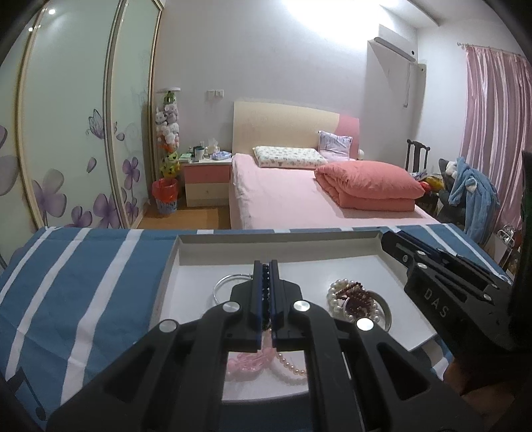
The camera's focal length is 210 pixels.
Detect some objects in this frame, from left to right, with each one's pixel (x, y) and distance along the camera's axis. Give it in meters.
1. red trash bin: [165, 190]; 1.673 m
2. pink nightstand: [206, 181]; 1.818 m
3. pink bed: [264, 198]; 1.203 m
4. white patterned pillow: [266, 156]; 1.703 m
5. white tray: [312, 261]; 0.282 m
6. pearl bracelet: [348, 300]; 0.204 m
7. pink folded quilt: [367, 185]; 1.084 m

